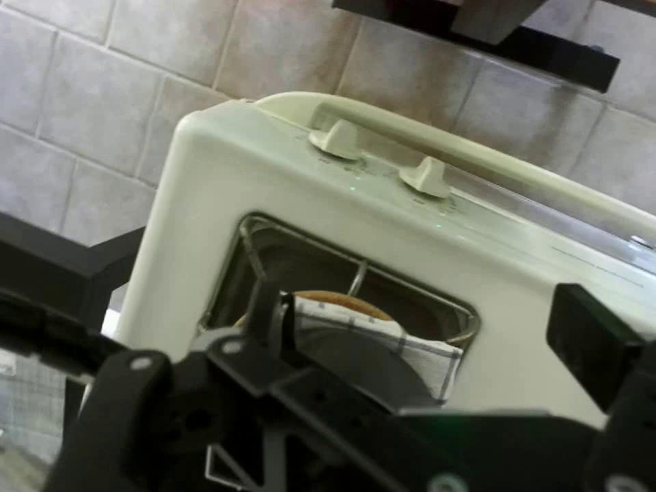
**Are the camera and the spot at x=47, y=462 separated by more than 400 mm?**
Yes.

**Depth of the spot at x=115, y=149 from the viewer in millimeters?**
1354

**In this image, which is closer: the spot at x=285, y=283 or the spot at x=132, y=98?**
spot at x=285, y=283

